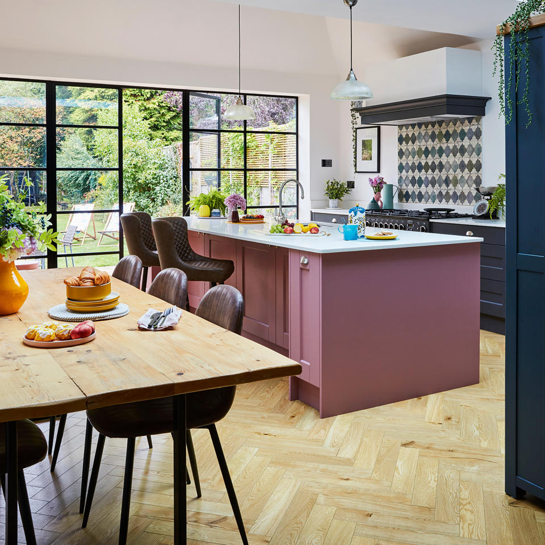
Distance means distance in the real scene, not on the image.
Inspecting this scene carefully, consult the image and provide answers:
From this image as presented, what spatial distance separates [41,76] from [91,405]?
599 centimetres

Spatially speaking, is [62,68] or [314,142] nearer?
[62,68]

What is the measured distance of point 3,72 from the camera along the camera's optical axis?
631 centimetres

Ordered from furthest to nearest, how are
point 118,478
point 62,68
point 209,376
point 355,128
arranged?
point 355,128
point 62,68
point 118,478
point 209,376

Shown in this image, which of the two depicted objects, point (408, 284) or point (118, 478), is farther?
point (408, 284)

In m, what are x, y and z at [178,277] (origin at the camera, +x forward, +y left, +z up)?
(2.76, 0.43, -0.02)

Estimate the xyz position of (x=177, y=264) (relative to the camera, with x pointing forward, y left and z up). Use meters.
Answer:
(4.60, 0.71, 0.06)

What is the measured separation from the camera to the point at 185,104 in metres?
7.46

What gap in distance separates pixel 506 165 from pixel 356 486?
1448 mm

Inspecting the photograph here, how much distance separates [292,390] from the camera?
143 inches

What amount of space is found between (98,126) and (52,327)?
5.54m

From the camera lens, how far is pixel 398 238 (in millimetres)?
3908

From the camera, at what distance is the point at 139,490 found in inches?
98.6

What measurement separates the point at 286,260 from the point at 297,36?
443 centimetres

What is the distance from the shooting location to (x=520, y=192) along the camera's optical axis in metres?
2.34

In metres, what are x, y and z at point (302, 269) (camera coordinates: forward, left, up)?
(3.52, -0.18, 0.01)

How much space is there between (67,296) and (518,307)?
5.76 feet

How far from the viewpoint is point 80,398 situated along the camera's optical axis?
1411 millimetres

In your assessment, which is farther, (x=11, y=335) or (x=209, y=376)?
(x=11, y=335)

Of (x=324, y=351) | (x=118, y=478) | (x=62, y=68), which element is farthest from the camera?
(x=62, y=68)

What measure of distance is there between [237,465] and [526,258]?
4.98ft

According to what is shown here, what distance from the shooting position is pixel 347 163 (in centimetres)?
831

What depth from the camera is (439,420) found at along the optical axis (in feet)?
10.8
